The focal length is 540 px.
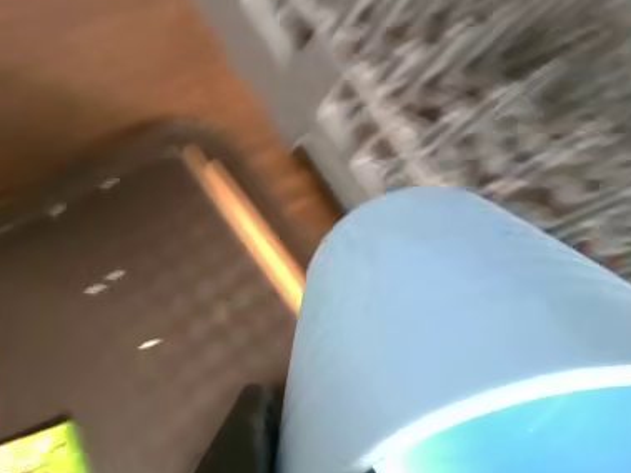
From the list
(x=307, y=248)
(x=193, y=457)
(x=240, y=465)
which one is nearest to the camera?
(x=240, y=465)

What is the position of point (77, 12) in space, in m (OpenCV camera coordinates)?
(-0.167, -0.157, 0.364)

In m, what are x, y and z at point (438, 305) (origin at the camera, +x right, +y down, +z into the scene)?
(0.015, 0.008, 0.066)

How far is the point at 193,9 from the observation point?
15.76 inches

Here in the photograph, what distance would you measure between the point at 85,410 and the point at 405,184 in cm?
21.8

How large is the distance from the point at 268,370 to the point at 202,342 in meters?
0.045

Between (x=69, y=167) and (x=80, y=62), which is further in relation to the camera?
(x=80, y=62)

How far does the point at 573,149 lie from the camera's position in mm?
493

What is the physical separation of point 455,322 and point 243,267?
295 mm

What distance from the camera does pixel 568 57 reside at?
0.532 m

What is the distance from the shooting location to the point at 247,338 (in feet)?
1.101

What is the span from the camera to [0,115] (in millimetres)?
321

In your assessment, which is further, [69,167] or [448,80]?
[448,80]

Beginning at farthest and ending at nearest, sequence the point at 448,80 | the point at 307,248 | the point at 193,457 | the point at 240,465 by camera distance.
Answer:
1. the point at 448,80
2. the point at 307,248
3. the point at 193,457
4. the point at 240,465

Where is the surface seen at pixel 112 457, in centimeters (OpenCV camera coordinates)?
(-10.9, 11.8, 28.6)

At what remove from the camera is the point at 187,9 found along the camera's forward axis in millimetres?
400

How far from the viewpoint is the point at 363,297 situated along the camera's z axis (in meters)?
0.077

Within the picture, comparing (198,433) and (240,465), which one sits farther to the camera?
(198,433)

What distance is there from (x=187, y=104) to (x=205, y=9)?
2.98 inches

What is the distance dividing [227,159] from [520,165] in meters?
0.250

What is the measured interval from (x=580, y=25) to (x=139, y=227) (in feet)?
1.599

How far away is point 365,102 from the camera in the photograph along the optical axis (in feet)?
1.028

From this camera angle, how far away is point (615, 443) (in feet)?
0.304
